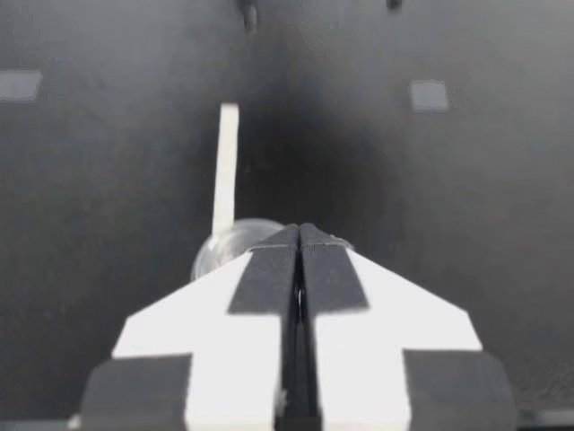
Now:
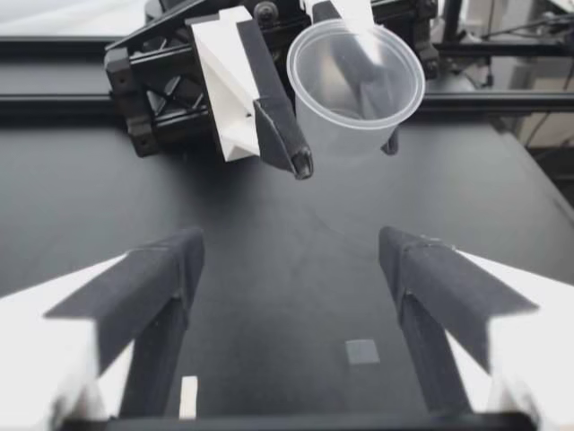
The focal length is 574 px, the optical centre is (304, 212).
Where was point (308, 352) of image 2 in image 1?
[368, 88]
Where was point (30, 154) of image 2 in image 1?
out of view
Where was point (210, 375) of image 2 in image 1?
[253, 104]
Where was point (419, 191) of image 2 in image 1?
out of view
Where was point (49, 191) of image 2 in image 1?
out of view
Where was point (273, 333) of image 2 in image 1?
[327, 63]
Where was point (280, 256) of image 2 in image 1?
out of view
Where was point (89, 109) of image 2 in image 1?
out of view
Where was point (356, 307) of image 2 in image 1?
[427, 41]
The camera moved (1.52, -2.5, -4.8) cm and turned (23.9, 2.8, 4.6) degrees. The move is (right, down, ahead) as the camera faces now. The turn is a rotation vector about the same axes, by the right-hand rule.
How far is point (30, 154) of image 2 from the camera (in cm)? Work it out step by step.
In image 1: out of view, so can't triangulate
Depth by eye ~ 50.9 cm
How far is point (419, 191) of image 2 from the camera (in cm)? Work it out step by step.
In image 1: out of view, so can't triangulate
Depth by eye ~ 48.5 cm
